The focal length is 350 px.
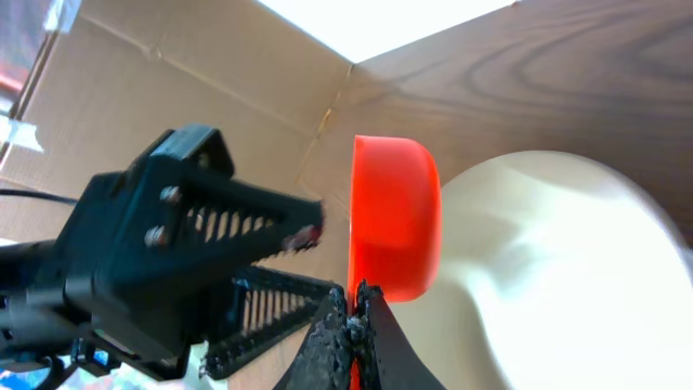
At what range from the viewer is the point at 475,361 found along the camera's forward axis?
0.228 m

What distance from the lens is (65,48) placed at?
0.731 m

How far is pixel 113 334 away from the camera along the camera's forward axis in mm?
127

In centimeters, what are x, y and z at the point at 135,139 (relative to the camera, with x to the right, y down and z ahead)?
(-47.5, -12.4, 80.0)

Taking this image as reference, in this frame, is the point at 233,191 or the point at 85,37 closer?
the point at 233,191

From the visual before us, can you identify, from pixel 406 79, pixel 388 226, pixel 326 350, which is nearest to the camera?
pixel 326 350

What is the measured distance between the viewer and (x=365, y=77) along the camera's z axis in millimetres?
800

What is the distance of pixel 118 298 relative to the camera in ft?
0.362

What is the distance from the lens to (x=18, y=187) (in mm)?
759

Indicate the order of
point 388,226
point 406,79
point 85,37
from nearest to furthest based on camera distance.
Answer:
point 388,226, point 406,79, point 85,37

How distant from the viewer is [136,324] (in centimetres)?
12.6

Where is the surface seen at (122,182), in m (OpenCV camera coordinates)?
(-0.089, -0.004, 0.142)

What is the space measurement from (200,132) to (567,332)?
238 millimetres

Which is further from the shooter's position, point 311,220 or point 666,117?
point 666,117

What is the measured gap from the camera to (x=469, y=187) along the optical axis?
0.723 ft

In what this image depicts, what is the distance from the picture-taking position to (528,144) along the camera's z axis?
0.319 meters

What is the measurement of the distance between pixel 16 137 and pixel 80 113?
0.133 m

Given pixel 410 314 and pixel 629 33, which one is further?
pixel 629 33

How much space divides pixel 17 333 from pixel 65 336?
23mm

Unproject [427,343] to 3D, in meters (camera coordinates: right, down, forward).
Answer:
(0.056, 0.100, 0.233)

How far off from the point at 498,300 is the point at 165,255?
209 mm

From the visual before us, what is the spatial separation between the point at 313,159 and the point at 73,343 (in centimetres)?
75.9

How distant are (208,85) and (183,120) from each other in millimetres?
102
